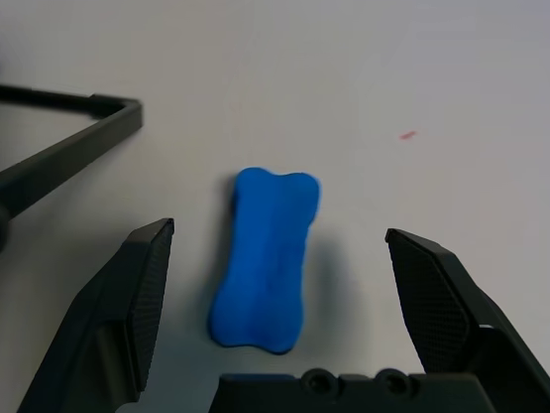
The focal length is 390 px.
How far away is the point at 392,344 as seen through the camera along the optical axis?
151 mm

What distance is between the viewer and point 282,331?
0.471 feet

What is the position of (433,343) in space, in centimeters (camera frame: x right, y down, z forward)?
(4.1, 3.6, 10.0)

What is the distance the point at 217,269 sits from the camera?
158 mm

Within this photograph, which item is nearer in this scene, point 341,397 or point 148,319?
point 341,397

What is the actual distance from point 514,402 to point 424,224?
0.318 feet

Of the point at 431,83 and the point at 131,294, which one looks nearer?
the point at 131,294

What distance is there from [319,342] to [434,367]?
5.8 centimetres

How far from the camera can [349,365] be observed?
14.8cm

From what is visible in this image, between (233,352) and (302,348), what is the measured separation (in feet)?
0.088

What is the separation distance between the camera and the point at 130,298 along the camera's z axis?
0.081 metres

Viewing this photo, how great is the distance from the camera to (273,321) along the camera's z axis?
0.145m

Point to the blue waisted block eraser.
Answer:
[267, 258]

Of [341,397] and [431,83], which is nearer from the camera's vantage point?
[341,397]

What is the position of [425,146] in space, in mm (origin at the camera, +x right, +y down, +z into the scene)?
(70, -28, 179)

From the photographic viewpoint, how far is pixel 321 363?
149 mm

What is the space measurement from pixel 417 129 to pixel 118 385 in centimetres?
15.9

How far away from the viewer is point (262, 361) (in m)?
0.148
